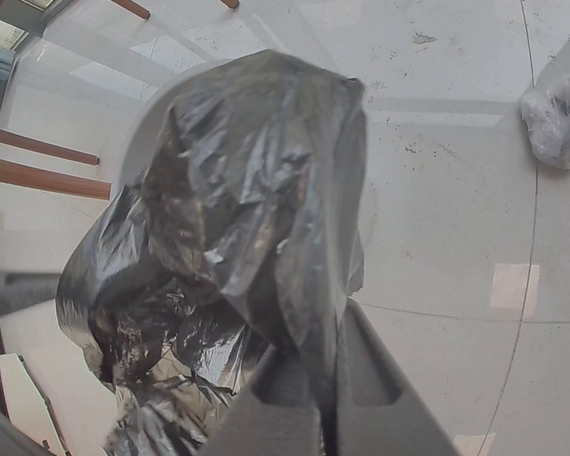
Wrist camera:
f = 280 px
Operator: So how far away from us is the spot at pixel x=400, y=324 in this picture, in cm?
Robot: about 36 centimetres
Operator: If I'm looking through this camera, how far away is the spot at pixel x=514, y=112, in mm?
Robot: about 256 millimetres
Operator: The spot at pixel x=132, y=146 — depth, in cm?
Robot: about 24 centimetres
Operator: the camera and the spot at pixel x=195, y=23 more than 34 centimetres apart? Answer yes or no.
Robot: yes
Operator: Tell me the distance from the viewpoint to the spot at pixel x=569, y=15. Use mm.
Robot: about 177 millimetres
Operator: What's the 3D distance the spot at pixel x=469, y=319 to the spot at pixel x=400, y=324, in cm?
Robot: about 9 centimetres
